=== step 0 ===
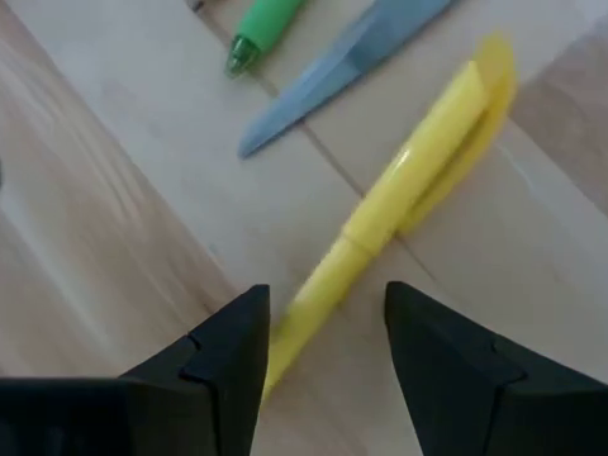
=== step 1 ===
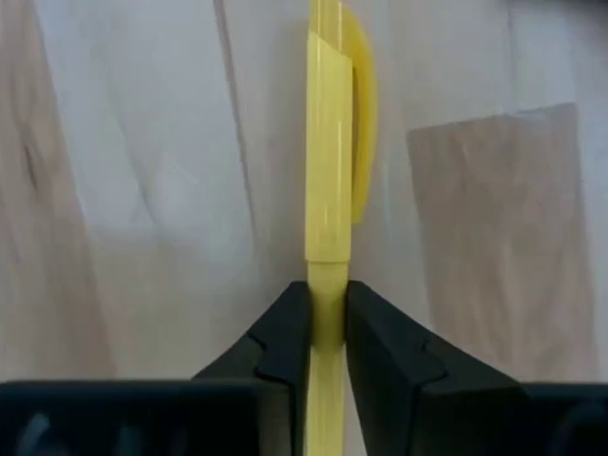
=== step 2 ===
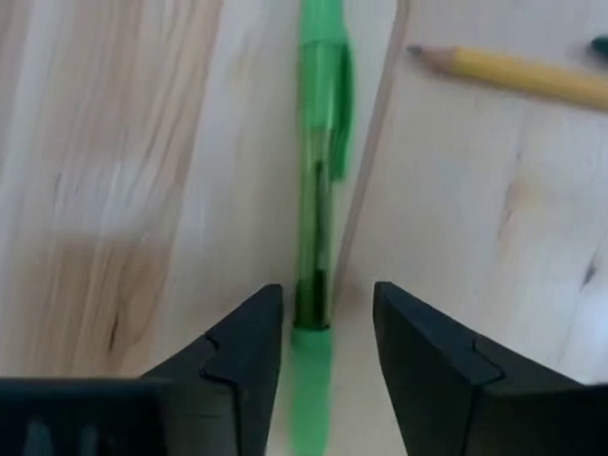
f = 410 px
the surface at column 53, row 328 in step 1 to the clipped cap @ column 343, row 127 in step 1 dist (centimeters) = 8.1
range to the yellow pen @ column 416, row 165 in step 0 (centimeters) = 10.7
